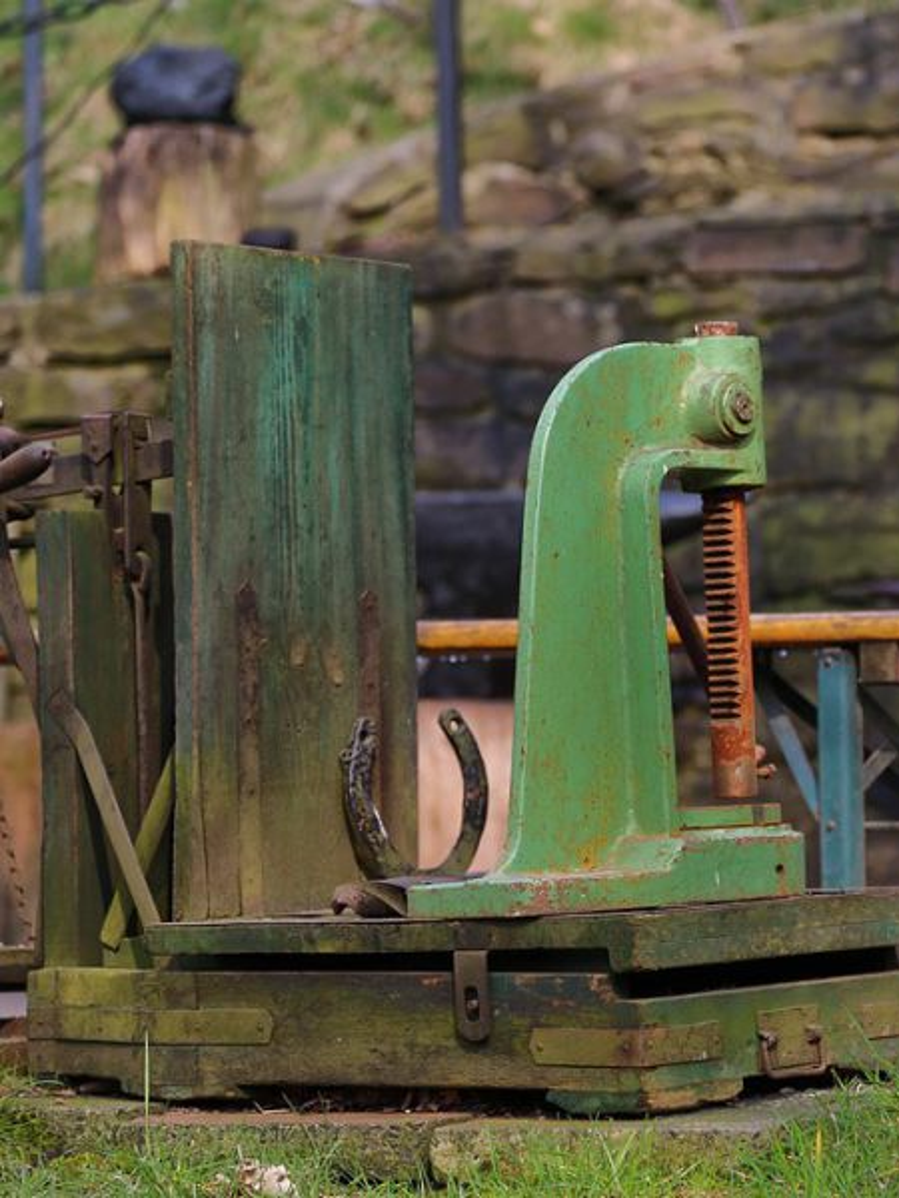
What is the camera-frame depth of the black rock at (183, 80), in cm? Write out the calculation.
Opposite edges: (109, 84), (241, 83)
Real size across the line of sight ~ 40.1 cm
Apparent size = sqrt((241 - 109)**2 + (84 - 83)**2) = 132 px
Focal length ~ 5320 px
Depth = focal length * real size / apparent size = 5320 * 40.1 / 132 = 1616.2 cm
